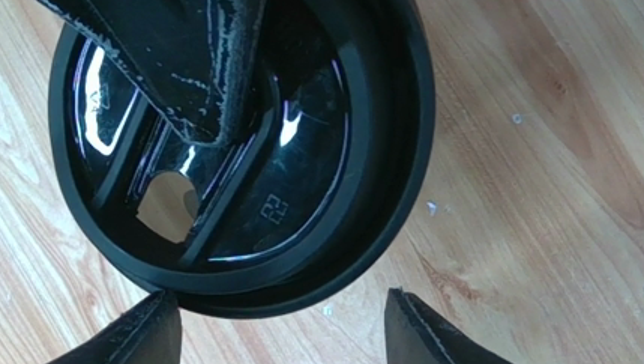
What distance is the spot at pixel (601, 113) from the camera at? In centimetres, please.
I'd say 21.2 cm.
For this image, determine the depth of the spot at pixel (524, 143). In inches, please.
It's 8.6 in away.
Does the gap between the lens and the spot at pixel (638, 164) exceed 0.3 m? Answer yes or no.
No.
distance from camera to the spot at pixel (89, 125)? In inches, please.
Around 5.3 in.
